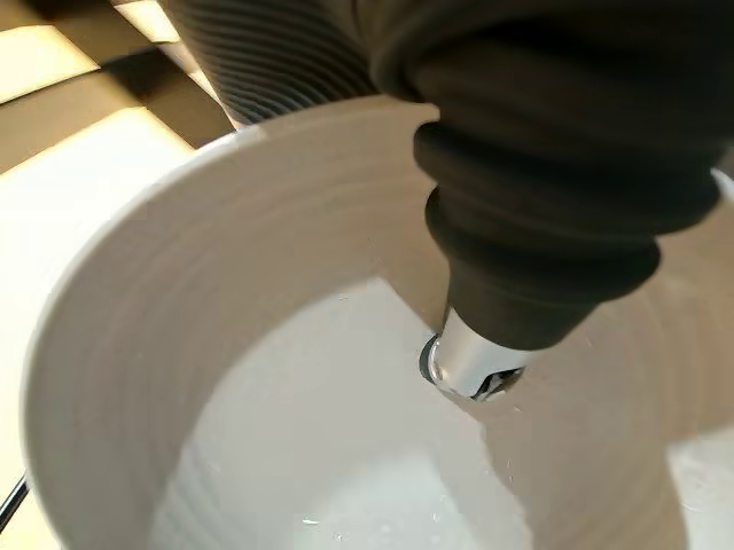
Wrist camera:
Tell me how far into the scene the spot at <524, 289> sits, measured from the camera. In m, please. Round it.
0.07 m.
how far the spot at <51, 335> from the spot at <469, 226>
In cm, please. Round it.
11 cm.
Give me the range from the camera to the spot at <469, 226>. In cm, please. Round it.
7 cm.
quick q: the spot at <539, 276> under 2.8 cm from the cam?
No.
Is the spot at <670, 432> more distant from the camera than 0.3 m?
No.
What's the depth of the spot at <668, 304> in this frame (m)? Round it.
0.13 m.
